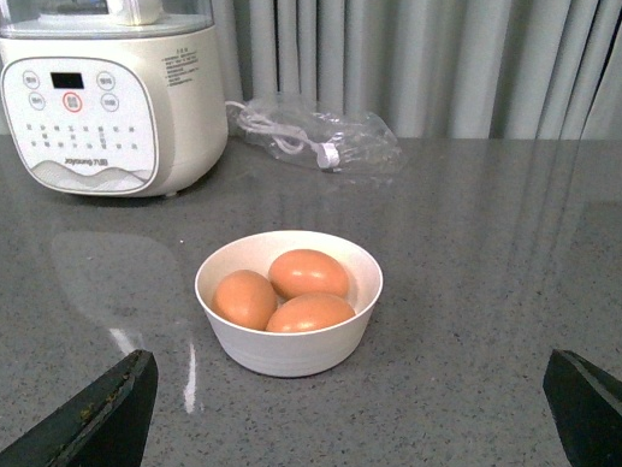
The difference in camera distance, the point at [325, 11] minus the point at [206, 164], is 12 centimeters.
The point at [206, 164] lies at a distance from the point at [29, 119] of about 18 centimeters.
The range from the camera to the point at [241, 134] is 70 centimeters.
Along the camera's viewing axis, the point at [543, 340] is 32 centimeters out.
The point at [342, 1] has a depth from the camera of 65 centimeters.
